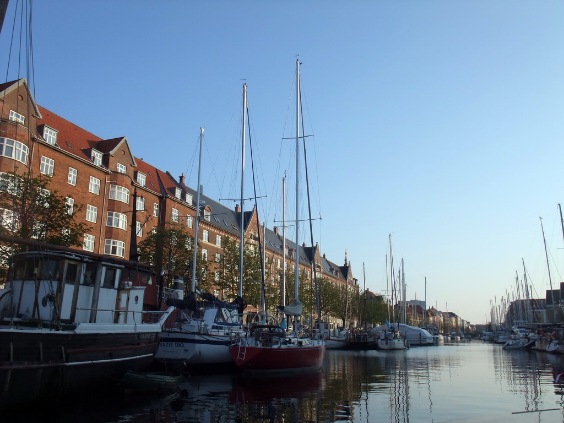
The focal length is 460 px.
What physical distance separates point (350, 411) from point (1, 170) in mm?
31221

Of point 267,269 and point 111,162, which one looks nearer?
point 111,162

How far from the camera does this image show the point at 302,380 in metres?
23.8

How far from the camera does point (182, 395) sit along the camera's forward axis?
18438 mm

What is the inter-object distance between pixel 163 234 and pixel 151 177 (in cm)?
1755

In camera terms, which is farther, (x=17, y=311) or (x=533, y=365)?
(x=533, y=365)

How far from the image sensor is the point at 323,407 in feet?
53.2

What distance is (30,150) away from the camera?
1758cm

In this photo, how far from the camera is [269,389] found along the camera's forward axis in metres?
20.5

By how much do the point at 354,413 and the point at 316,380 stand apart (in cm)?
928

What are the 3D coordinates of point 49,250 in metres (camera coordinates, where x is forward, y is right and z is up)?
(17.30, -8.75, -1.46)

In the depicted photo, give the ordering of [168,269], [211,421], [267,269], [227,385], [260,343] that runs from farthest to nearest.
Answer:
[267,269] > [168,269] > [260,343] > [227,385] > [211,421]

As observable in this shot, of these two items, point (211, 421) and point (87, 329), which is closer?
point (211, 421)

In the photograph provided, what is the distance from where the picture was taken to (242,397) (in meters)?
18.2

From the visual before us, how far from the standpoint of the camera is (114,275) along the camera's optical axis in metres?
19.3

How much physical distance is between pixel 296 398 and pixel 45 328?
9476mm

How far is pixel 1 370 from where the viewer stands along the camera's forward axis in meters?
13.6

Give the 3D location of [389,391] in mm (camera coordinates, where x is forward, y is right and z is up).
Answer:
(20469, 4769, -8030)

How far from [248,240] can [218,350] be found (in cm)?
4151

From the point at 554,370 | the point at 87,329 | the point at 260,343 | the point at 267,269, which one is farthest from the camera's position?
the point at 267,269

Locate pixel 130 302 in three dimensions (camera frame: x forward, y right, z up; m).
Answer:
(20.23, -6.65, -3.99)

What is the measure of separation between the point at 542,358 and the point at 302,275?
33.3 m

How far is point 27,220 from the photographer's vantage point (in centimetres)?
2717
